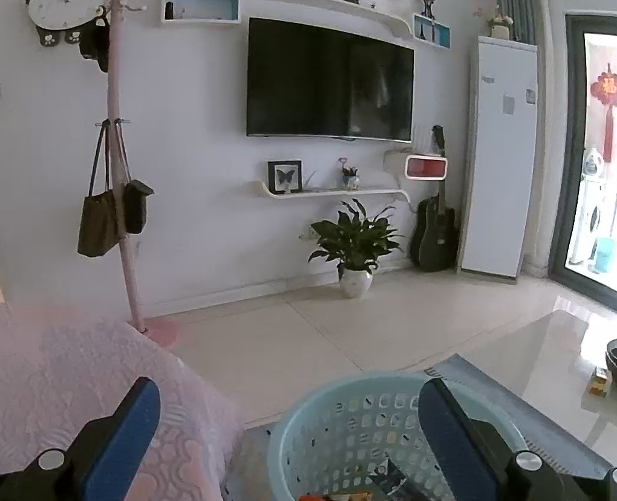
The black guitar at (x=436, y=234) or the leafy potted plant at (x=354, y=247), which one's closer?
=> The leafy potted plant, I think.
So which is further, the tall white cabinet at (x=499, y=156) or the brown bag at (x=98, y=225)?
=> The tall white cabinet sits farther back.
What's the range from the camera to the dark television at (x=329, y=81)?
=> Approximately 1.9m.
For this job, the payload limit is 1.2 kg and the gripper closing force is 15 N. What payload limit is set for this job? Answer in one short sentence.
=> The payload limit is 1.2 kg.
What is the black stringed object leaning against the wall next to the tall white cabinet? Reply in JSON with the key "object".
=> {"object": "guitar"}
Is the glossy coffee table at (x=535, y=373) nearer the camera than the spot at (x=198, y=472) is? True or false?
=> false
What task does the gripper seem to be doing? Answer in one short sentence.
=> It seems to be putting items into a basket or taking them out.
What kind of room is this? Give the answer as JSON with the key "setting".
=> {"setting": "living room"}
